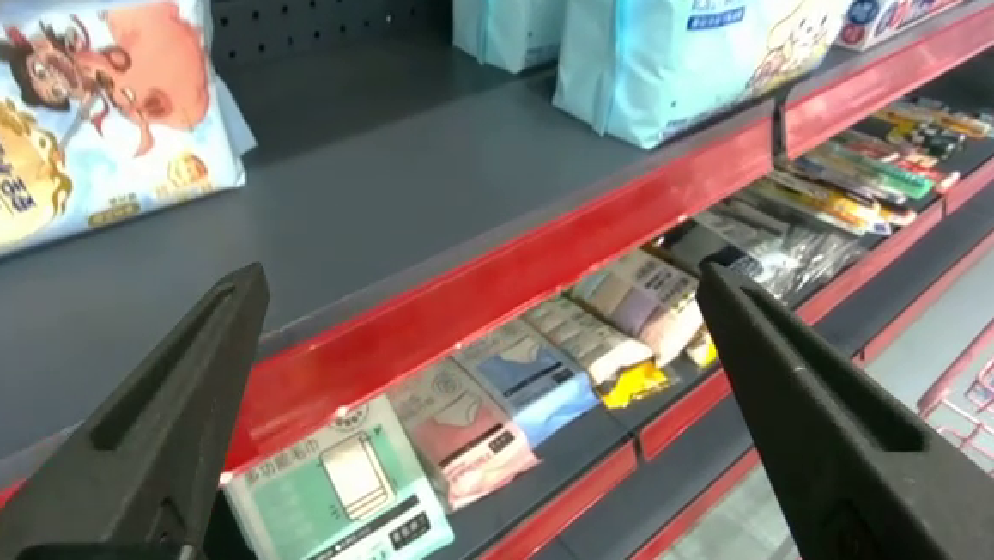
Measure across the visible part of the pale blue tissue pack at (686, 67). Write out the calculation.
Physical size ≈ 18.5 cm
Edges: (558, 67), (812, 67)
Apparent size = 812 − 558 = 254 px
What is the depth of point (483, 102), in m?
0.416
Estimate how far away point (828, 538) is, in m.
0.087
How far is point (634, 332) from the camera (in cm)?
76.5
